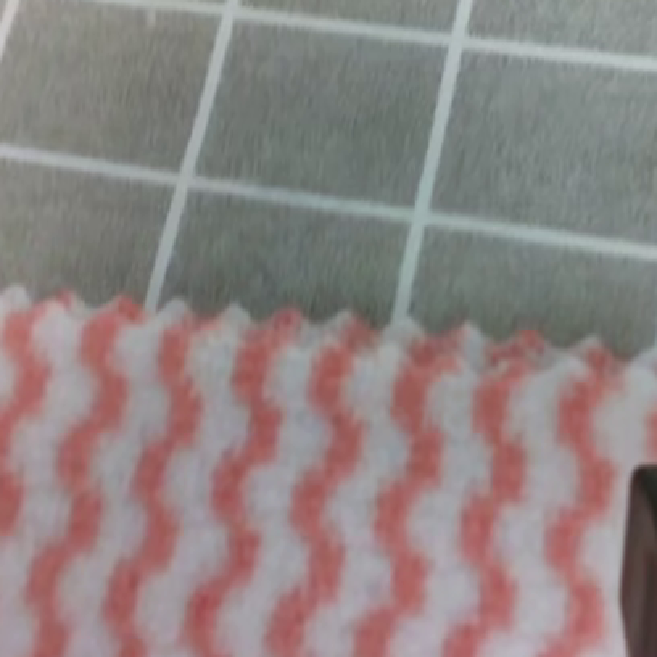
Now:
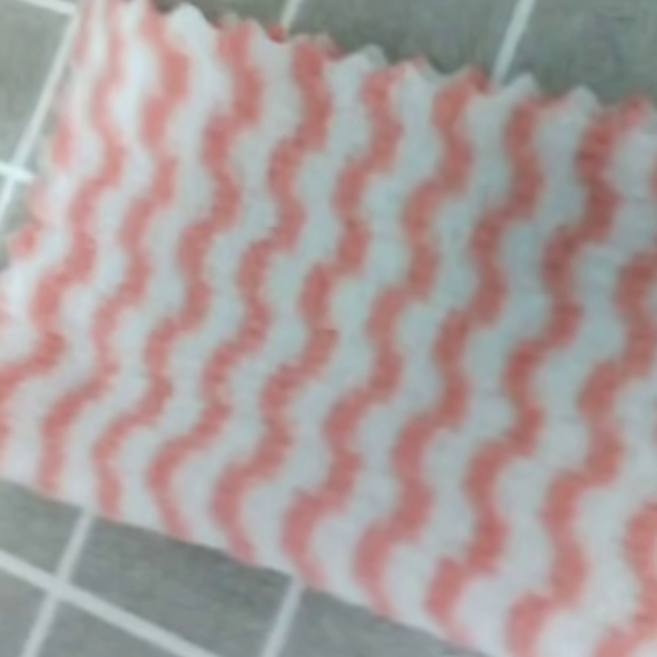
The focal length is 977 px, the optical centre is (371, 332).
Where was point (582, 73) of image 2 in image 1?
[232, 292]
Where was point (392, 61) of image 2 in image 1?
[36, 301]
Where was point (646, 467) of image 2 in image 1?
out of view
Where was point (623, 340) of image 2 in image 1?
[302, 565]
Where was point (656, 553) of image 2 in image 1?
out of view
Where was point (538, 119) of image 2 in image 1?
[190, 344]
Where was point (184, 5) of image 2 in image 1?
out of view
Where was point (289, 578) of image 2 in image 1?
out of view
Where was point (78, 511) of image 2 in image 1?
out of view
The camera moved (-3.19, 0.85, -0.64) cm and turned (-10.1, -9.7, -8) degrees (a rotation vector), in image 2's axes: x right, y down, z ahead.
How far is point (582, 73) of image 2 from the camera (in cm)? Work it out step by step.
Match in image 1: (232, 292)
Lens distortion: small
With the camera's turn undone = (232, 292) rotated by (10.1, 9.7, 8) degrees = (416, 110)
Disparity in x = 416 − 582 = -166 px
Pixels from centre = 416 − 371 = 45 px
Depth = (focal length × move right − pixels from centre × move ahead) / disparity = (977 × (-3.19) − 45 × (-0.64)) / (-166) = (-3116.63 − (-28.8)) / (-166) = -3087.83 / (-166) = 18.6 cm
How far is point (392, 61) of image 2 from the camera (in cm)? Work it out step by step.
Match in image 1: (36, 301)
Lens distortion: small
With the camera's turn undone = (36, 301) rotated by (10.1, 9.7, 8) degrees = (226, 96)
Disparity in x = 226 − 392 = -166 px
Pixels from centre = 226 − 371 = -145 px
Depth = (focal length × move right − pixels from centre × move ahead) / disparity = (977 × (-3.19) − (-145) × (-0.64)) / (-166) = (-3116.63 − 92.8) / (-166) = -3209.43 / (-166) = 19.3 cm
